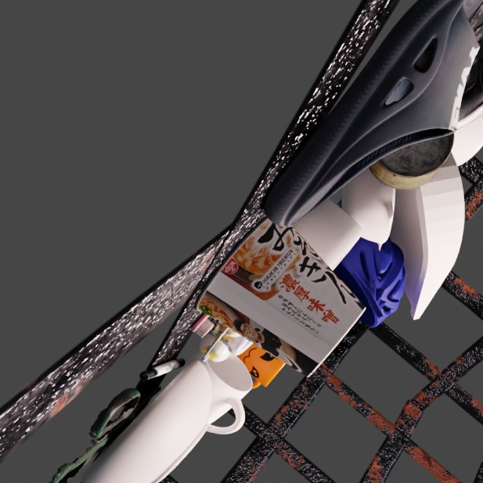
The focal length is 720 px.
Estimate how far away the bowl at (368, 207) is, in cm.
87.2
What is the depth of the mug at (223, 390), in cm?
89.8
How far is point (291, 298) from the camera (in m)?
0.62
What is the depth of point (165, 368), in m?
0.73
